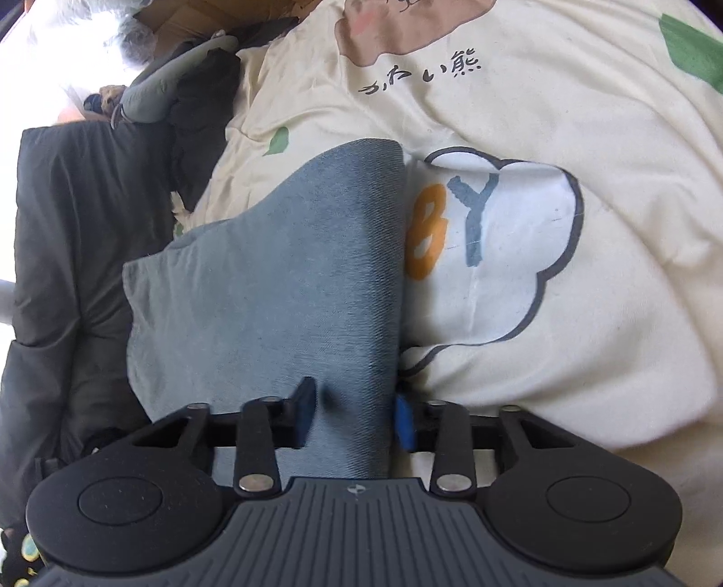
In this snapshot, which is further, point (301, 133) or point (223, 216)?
point (223, 216)

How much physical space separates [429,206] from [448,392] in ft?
0.289

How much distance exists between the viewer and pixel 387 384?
0.414 feet

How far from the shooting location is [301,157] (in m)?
0.270

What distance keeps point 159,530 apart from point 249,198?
0.325 metres

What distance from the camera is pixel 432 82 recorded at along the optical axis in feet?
0.569

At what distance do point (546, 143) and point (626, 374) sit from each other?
10.4 centimetres

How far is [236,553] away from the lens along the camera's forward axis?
0.039 m

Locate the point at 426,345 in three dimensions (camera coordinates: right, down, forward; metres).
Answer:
(0.026, 0.015, 0.148)

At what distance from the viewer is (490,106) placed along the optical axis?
146 millimetres

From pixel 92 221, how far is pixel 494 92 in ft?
2.312

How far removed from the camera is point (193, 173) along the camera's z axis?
476mm

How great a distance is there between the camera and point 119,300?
1.758ft

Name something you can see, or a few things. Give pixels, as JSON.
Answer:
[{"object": "printed cloud", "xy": [506, 253]}, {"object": "blue-grey garment", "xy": [289, 289]}]

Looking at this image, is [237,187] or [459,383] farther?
[237,187]

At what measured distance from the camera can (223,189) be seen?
1.189ft

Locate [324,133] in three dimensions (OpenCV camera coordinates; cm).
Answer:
(-3.6, -15.0, 25.4)
